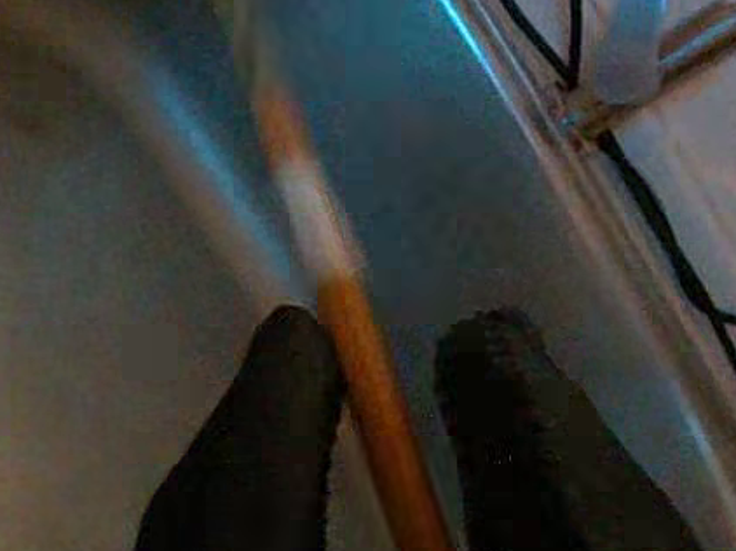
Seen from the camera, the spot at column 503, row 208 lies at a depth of 0.345 m.
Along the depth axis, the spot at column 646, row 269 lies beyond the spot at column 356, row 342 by 0.259 m.
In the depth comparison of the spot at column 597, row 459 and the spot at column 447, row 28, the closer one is the spot at column 597, row 459.
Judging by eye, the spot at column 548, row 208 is 0.340 m from the camera.
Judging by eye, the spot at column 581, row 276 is 0.342 m from the camera.
